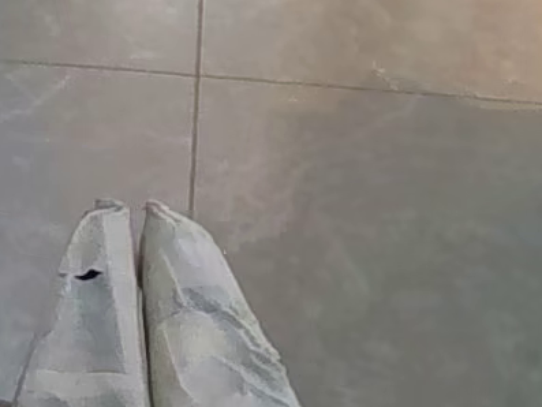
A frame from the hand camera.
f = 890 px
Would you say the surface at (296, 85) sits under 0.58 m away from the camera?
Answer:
No
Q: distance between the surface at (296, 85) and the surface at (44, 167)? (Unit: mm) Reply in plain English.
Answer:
The estimated distance from the surface at (44, 167) to the surface at (296, 85) is 417 mm.
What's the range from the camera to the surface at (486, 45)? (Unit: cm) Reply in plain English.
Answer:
The camera sees the surface at (486, 45) at a depth of 153.0 cm.
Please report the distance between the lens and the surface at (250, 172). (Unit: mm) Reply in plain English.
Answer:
The surface at (250, 172) has a depth from the camera of 1202 mm.
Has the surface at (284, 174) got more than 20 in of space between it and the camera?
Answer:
Yes
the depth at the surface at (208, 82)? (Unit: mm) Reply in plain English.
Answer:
In camera coordinates, the surface at (208, 82) has a depth of 1346 mm.
